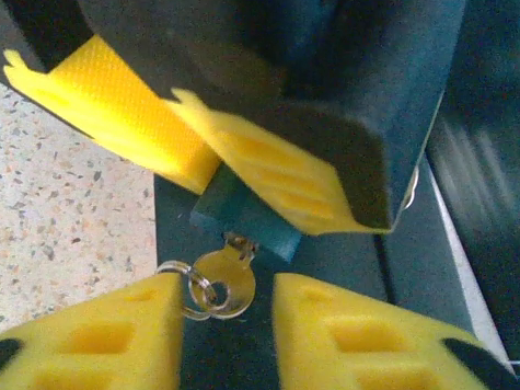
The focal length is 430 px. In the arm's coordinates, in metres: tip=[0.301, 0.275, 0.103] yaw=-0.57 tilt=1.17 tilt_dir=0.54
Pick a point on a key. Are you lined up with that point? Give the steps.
Key: pixel (227, 282)
Where the gripper would land if lowered straight down: (228, 294)
Offset right in the image: about -0.004 m
Offset up in the image: about 0.001 m
Image right, in the arm's axes = (cos(yaw), sin(yaw)) = (cos(-0.57), sin(-0.57)) = (0.842, -0.540)
Image up, in the arm's axes = (-sin(yaw), cos(yaw)) = (0.540, 0.842)
Move = offset right * image right + offset up * image up = -0.004 * (0.842, -0.540) + 0.001 * (0.540, 0.842) = (-0.003, 0.003) m
Target = tip + move = (0.301, 0.275) + (-0.003, 0.003) = (0.298, 0.278) m
Length of the move = sqrt((-0.003)^2 + 0.003^2) = 0.004 m
Lined up (within 0.02 m)? 0.004 < 0.02, so yes
